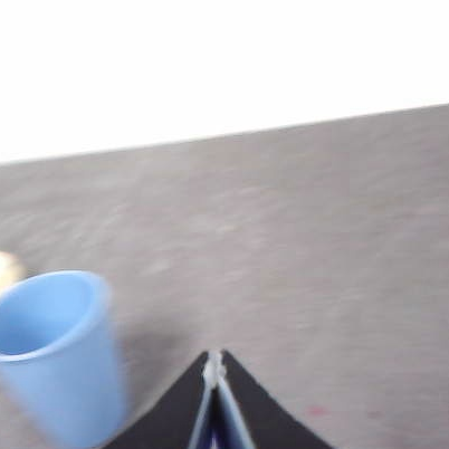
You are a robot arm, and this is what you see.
[request] Placing a thin print of this photo face down on a lightbox and looking down through the paper, which side would the cup appear on: right or left? Return JSON.
[reply] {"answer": "right"}
[request] For the longest reach from an image edge to the cup, should the arm enter from the right or left edge? Return JSON.
[reply] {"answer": "right"}
